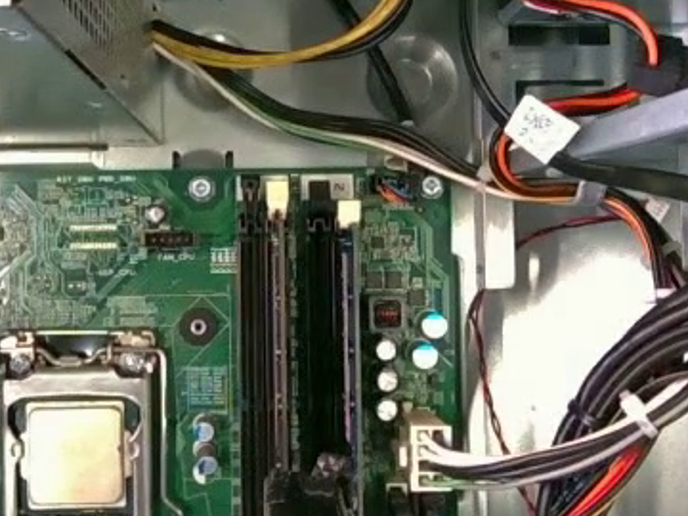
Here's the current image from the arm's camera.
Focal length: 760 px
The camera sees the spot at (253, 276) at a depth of 0.23 metres.
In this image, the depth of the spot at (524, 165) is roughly 0.22 metres.
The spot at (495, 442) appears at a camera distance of 0.26 metres.
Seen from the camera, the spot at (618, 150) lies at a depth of 0.17 metres.
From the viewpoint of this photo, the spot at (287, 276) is 0.23 metres away.
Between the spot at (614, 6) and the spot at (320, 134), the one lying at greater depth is the spot at (320, 134).
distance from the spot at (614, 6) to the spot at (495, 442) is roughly 0.14 metres
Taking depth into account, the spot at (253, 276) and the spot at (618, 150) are 0.11 metres apart.
